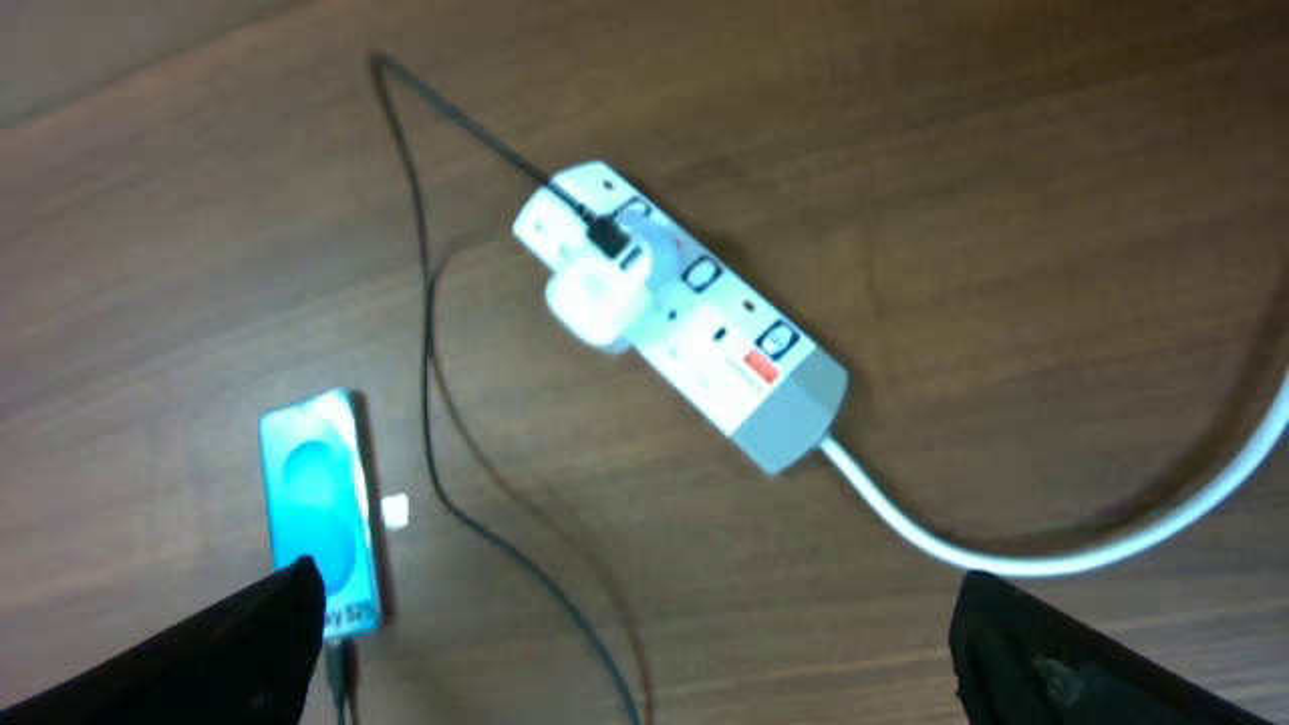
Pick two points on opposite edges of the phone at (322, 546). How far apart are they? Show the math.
True size ≈ 14.5 cm
Edge pixels: (306, 398), (333, 636)
Apparent size = √((333 - 306)² + (636 - 398)²) = 240 px
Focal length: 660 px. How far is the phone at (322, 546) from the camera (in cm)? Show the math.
Depth = focal length · true size / apparent size = 660 · 14.5 / 240 = 39.9 cm
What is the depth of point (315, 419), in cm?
40.7
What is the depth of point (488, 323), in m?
0.402
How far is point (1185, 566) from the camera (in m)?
0.295
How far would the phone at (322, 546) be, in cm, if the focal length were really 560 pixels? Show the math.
Depth = focal length · true size / apparent size = 560 · 14.5 / 240 = 33.8 cm
